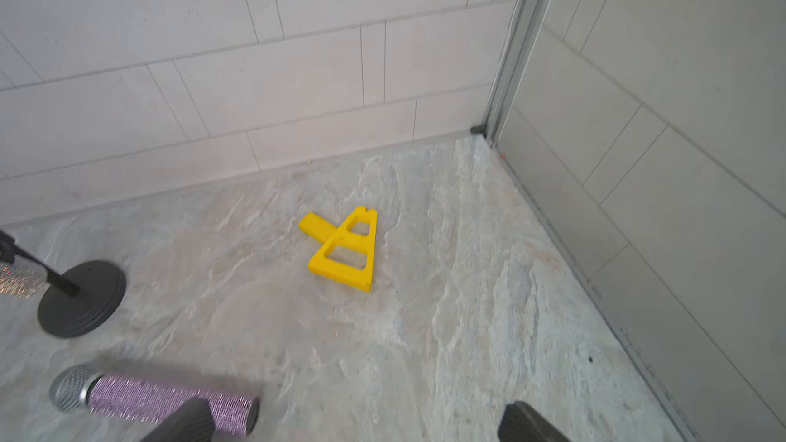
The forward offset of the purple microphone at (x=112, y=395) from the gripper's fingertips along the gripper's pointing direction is 187 mm.
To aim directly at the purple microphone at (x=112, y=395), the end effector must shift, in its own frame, down.
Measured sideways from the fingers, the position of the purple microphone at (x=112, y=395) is 300 mm left.
